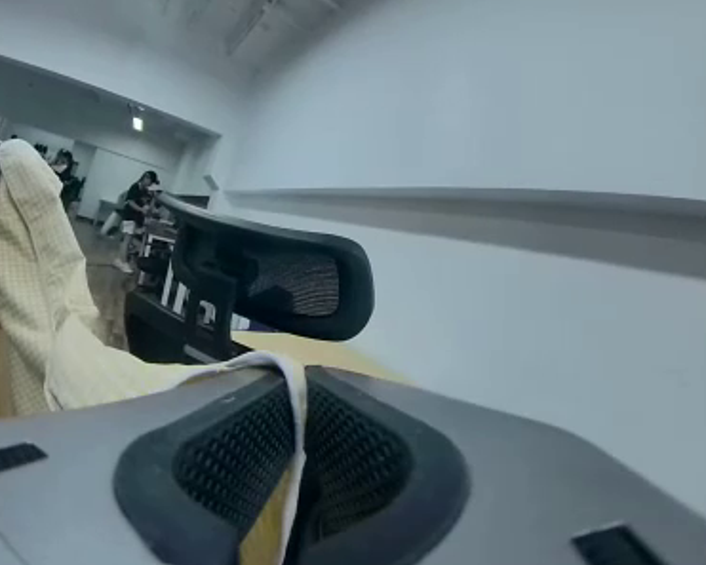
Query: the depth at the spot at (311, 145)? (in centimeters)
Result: 165.4 centimeters from the camera.
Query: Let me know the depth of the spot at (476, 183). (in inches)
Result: Approximately 35.1 inches.
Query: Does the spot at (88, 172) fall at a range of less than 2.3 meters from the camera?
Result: no
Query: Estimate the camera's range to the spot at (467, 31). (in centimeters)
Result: It's 90.1 centimeters away.
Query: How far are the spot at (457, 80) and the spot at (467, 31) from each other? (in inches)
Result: I'd say 10.1 inches.
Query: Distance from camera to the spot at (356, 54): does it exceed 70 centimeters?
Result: yes
